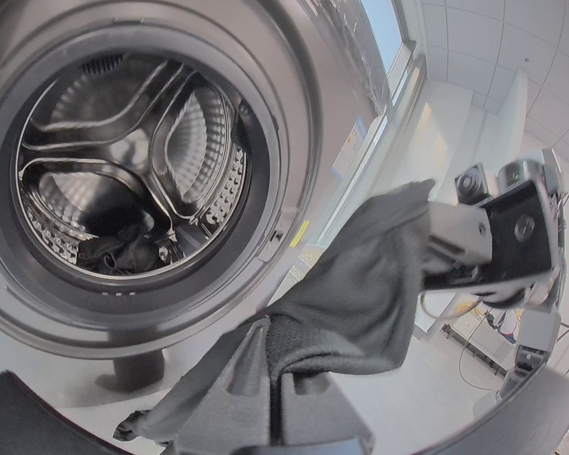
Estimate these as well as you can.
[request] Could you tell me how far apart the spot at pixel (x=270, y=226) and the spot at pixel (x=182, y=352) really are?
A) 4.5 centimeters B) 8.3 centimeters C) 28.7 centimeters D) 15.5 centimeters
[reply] C) 28.7 centimeters
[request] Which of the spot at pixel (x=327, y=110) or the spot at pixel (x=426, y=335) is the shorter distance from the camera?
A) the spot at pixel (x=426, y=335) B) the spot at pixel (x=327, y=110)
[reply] B) the spot at pixel (x=327, y=110)
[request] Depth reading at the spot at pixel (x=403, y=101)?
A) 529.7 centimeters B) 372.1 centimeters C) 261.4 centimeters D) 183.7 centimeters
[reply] D) 183.7 centimeters
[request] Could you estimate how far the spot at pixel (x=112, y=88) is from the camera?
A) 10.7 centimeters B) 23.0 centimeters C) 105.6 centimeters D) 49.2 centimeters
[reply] B) 23.0 centimeters
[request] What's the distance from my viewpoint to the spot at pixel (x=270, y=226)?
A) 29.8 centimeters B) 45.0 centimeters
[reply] A) 29.8 centimeters
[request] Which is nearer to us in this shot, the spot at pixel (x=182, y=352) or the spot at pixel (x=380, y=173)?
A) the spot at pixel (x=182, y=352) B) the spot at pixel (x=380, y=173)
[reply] A) the spot at pixel (x=182, y=352)
